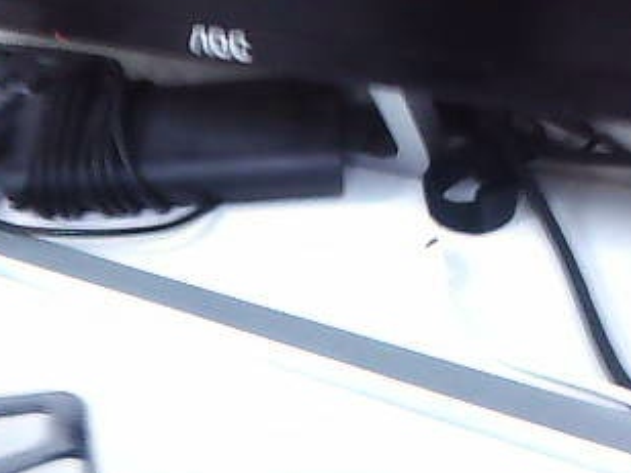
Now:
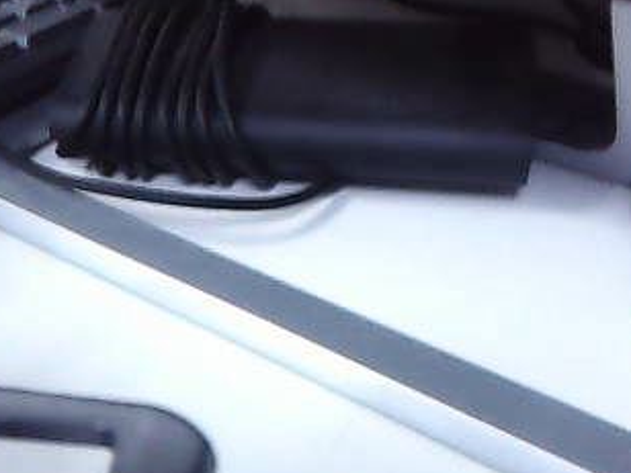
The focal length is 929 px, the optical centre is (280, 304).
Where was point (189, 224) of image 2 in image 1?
[111, 248]
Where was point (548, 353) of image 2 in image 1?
[355, 303]
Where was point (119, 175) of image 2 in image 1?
[58, 217]
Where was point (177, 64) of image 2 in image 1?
[88, 133]
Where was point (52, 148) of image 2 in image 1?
[6, 204]
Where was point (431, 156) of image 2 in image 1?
[275, 177]
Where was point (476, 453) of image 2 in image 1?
[307, 372]
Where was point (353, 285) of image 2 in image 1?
[228, 275]
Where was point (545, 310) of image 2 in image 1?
[356, 274]
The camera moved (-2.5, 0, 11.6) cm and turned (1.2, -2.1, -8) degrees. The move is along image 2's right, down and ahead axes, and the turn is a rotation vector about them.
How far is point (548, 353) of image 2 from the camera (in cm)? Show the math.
Same point in image 1: (355, 303)
Lens distortion: small
Without the rotation = (355, 303) rotated by (-1.2, 2.1, 8) degrees = (387, 335)
Parallax in x = 387 − 548 = -161 px
Pixels from centre = 387 − 280 = 107 px
Depth = (focal length × move right − pixels from centre × move ahead) ÷ parallax = (929 × (-2.5) − 107 × 11.6) ÷ (-161) = (-2322.5 − 1241.2) ÷ (-161) = -3563.7 ÷ (-161) = 22.1 cm
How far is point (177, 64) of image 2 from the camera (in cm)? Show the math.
Same point in image 1: (88, 133)
Lens distortion: small
Without the rotation = (88, 133) rotated by (-1.2, 2.1, 8) degrees = (148, 132)
Parallax in y = 132 − 64 = 68 px
Pixels from centre = 132 − 304 = -172 px
Depth = (focal length × move down − pixels from centre × move ahead) ÷ parallax = (929 × 0 − (-172) × 11.6) ÷ 68 = (0 − (-1995.2)) ÷ 68 = 1995.2 ÷ 68 = 29.3 cm
